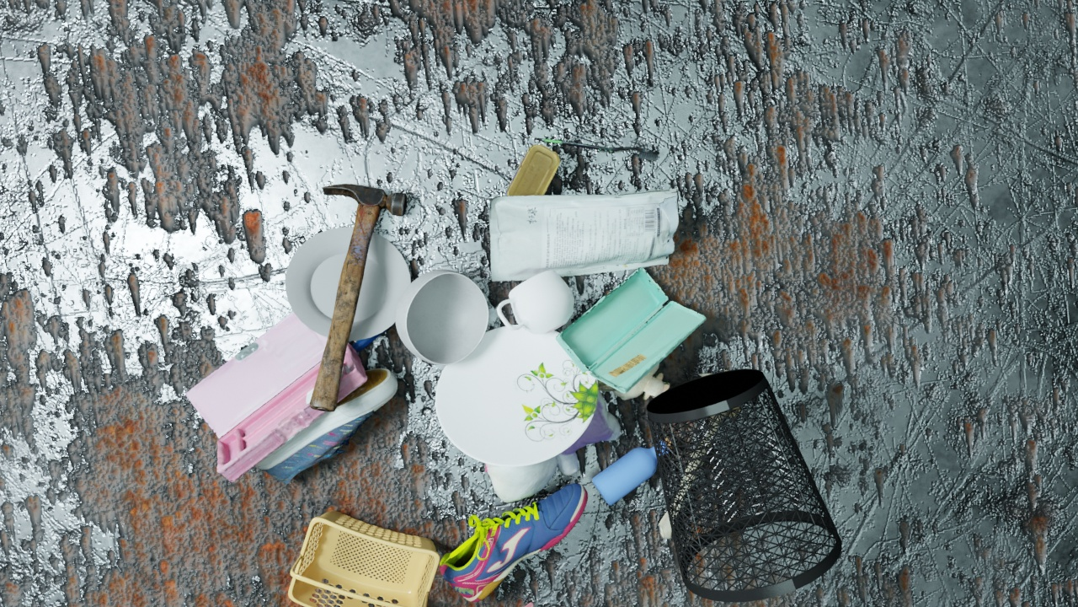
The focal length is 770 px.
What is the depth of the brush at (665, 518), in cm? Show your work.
Edges: (724, 401), (663, 540)
Actual size across the view ≈ 22.7 cm
Size in pixels = √((724 − 663)² + (540 − 401)²) = 152 px
Distance = focal length × actual size ÷ size in pixels = 770 × 22.7 ÷ 152 = 115.0 cm
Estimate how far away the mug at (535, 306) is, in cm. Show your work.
Edges: (506, 326), (569, 288)
Actual size across the view ≈ 10.5 cm
Size in pixels = √((569 − 506)² + (326 − 288)²) = 74 px
Distance = focal length × actual size ÷ size in pixels = 770 × 10.5 ÷ 74 = 109.3 cm
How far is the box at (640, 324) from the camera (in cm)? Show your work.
Edges: (582, 370), (663, 291)
Actual size across the view ≈ 16.2 cm
Size in pixels = √((663 − 582)² + (370 − 291)²) = 113 px
Distance = focal length × actual size ÷ size in pixels = 770 × 16.2 ÷ 113 = 110.4 cm
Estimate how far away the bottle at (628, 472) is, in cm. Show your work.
Edges: (598, 492), (655, 452)
Actual size across the view ≈ 10.4 cm
Size in pixels = √((655 − 598)² + (492 − 452)²) = 70 px
Distance = focal length × actual size ÷ size in pixels = 770 × 10.4 ÷ 70 = 114.4 cm
